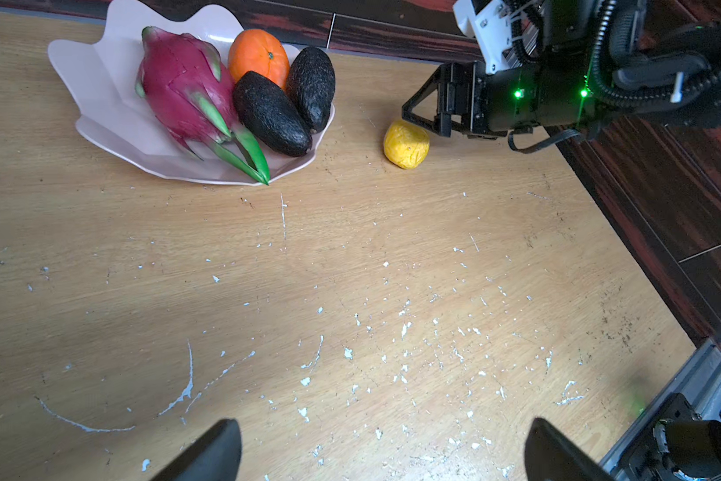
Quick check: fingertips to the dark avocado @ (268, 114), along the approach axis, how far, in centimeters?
around 25.1 centimeters

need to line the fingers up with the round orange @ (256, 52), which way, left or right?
left

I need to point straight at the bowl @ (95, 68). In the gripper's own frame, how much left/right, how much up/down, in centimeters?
left 25.9 centimeters / up 11.7 centimeters

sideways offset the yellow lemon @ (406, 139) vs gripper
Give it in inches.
right 1.8 inches

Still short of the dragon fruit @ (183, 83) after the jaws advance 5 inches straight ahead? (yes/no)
yes

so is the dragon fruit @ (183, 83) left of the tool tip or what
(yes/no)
yes

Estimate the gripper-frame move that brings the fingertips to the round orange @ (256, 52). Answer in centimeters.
left 12.0 centimeters / up 13.4 centimeters / forward 30.3 centimeters

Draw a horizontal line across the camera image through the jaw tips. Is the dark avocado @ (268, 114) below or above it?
above

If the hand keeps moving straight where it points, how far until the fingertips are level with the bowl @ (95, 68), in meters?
around 0.261 meters

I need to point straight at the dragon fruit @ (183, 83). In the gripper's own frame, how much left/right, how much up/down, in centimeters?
left 17.0 centimeters / up 10.5 centimeters

